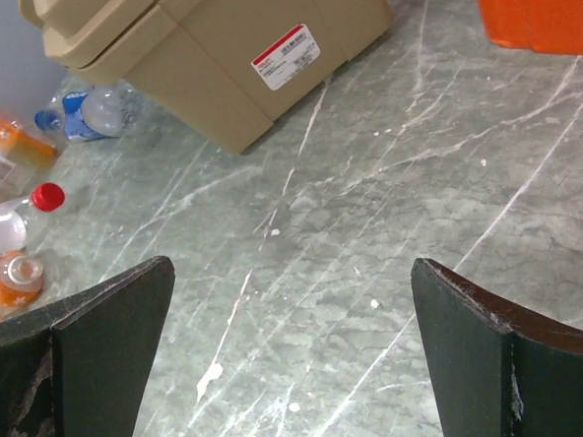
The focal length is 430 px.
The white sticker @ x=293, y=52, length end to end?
Approx. 5.4 cm.
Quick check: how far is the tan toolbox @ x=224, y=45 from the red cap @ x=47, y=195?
Approx. 31.6 cm.
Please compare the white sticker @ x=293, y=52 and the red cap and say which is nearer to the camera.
The white sticker.
